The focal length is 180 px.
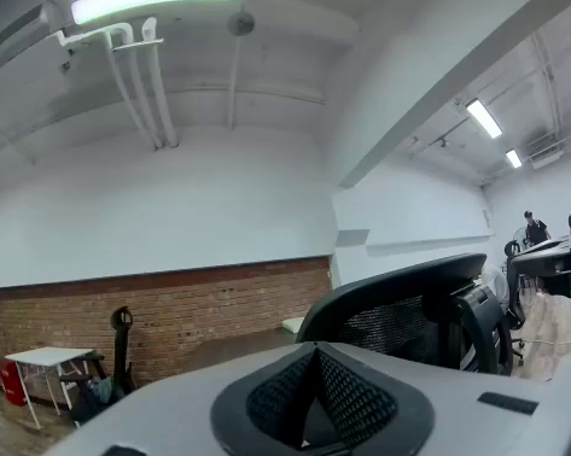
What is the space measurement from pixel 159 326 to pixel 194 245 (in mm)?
840

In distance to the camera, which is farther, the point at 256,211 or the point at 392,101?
the point at 256,211

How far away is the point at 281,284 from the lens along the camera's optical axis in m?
1.863

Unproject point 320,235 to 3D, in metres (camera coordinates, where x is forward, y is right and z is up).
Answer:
(2.024, 0.393, -0.086)

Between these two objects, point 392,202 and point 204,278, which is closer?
point 204,278

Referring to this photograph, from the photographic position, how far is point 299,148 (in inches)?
94.29

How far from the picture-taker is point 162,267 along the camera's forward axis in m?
1.537

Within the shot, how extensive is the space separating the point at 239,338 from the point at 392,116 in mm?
2312

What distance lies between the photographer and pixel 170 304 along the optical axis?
152.5 cm

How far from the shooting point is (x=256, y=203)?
6.454 feet

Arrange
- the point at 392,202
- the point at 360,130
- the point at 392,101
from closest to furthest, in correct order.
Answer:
the point at 392,101
the point at 360,130
the point at 392,202

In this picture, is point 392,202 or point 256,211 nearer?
point 256,211

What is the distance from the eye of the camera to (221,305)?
1.641m

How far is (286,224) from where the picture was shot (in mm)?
1967

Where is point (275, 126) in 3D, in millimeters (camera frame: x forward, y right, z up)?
(2382, -158, 1395)

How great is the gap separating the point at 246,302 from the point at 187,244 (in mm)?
795

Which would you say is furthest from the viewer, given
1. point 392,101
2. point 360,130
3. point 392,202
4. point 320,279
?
point 392,202

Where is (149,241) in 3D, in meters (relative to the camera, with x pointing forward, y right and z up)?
(1.580, -1.309, -0.102)

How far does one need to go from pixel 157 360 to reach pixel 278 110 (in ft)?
9.865

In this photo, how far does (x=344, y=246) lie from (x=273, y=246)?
0.799 meters

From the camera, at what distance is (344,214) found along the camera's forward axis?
6.246ft

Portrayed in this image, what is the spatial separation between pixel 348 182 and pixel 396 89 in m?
1.086

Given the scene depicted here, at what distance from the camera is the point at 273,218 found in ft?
6.406
